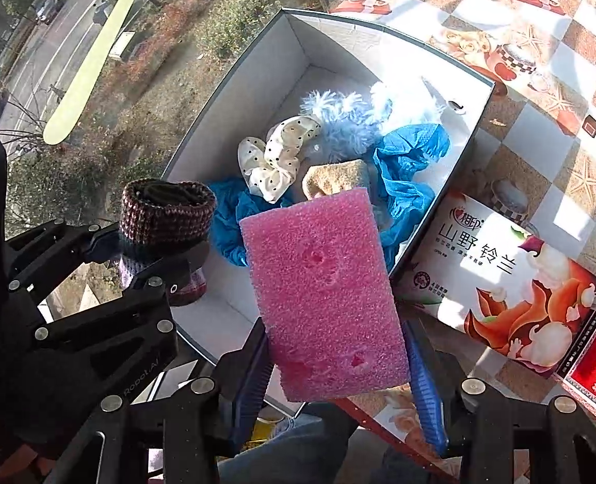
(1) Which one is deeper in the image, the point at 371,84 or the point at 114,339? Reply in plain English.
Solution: Looks like the point at 371,84.
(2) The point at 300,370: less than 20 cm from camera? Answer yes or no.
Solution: yes
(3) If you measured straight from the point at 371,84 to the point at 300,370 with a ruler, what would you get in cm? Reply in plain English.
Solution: Close to 29.4 cm.
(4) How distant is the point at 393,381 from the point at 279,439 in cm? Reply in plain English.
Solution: I get 38.5 cm.
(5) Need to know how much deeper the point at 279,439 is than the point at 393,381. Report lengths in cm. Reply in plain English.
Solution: Roughly 29.7 cm farther from the camera.
